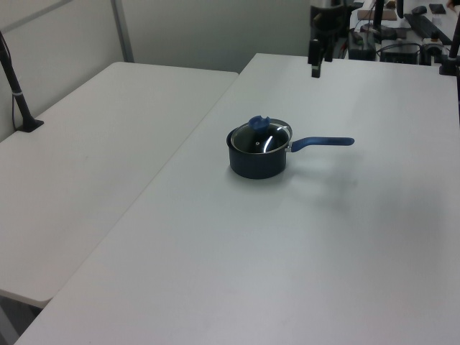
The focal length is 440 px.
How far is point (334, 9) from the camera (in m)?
1.01
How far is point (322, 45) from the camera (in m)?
1.05
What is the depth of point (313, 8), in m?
1.02
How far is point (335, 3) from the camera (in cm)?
97.4
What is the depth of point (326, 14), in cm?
99.6
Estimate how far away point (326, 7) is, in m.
0.98
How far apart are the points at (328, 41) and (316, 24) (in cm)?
5.3
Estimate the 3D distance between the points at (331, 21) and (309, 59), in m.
0.10
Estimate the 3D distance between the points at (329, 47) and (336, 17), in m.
0.13
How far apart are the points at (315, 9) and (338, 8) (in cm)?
5.2
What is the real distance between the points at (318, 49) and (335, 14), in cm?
8.6
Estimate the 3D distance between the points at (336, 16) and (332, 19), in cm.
1.0
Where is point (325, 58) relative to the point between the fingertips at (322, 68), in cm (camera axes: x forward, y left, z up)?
2.6, -1.5, 3.2
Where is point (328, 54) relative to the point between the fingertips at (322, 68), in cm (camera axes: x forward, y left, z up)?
1.5, -1.8, 4.1
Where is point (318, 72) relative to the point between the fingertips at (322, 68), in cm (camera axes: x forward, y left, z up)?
-4.5, 2.0, -1.9
